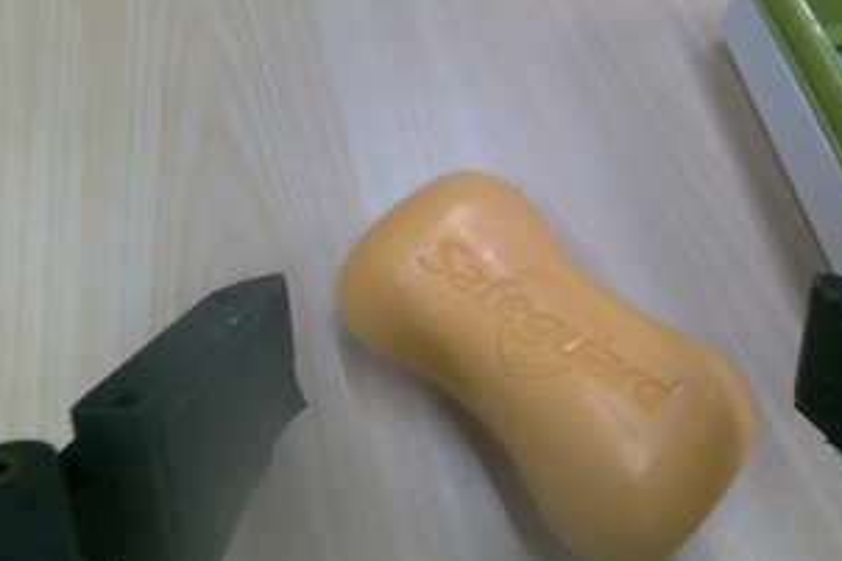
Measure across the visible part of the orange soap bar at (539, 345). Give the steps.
Actual size ≈ 8.7 cm
Opposite edges: (400, 206), (708, 514)
Size in pixels = √((708 - 400)² + (514 - 206)²) = 436 px
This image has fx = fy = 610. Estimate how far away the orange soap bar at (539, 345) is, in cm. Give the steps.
Depth = focal length · actual size / size in pixels = 610 · 8.7 / 436 = 12.2 cm
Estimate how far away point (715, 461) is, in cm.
11.3
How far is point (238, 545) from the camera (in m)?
0.129
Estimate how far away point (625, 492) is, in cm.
11.0
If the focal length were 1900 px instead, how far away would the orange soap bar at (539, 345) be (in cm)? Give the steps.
Depth = focal length · actual size / size in pixels = 1900 · 8.7 / 436 = 37.9 cm
